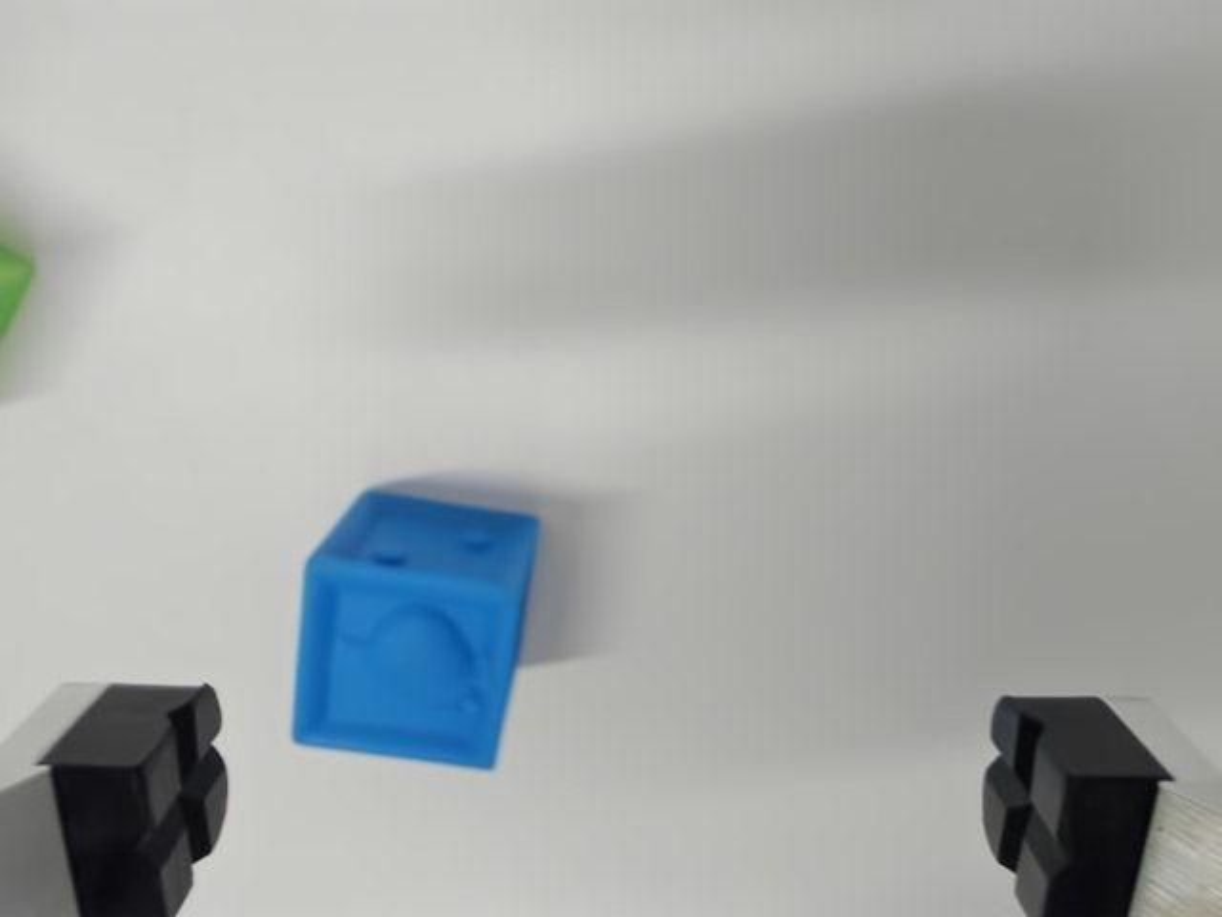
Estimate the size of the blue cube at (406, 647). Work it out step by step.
Actual size: about 7.2 cm
Opposite edges: (389, 753), (431, 501)
Size in the image = sqrt((431 - 389)^2 + (753 - 501)^2) = 255 px
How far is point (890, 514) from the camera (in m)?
0.293
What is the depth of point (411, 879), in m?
0.333
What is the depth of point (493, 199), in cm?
26.5
